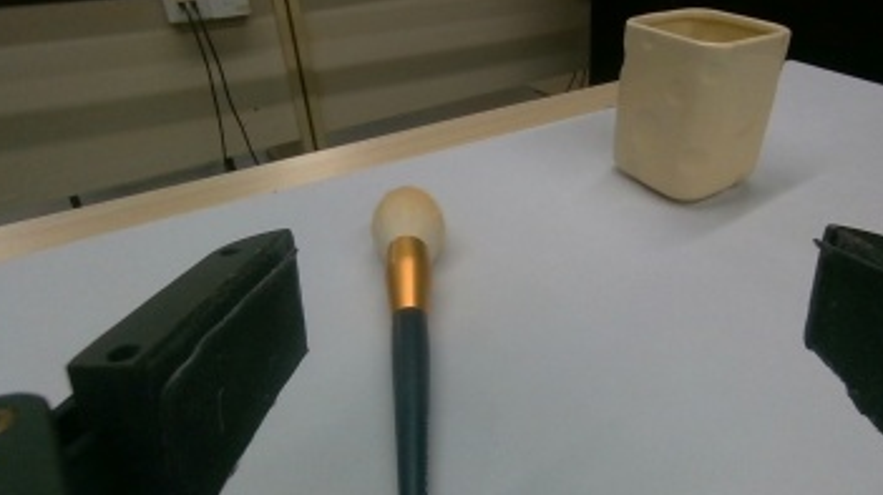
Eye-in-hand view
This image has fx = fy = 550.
(1) Give your best guess for how wide the cup is.
Solution: Approximately 9.5 cm.
(2) The glossy gold metal ferrule at pixel (406, 257) less wide than 4 cm? True or false?
Solution: True.
(3) How long is the cup in actual size?
Solution: Approximately 13.8 cm.
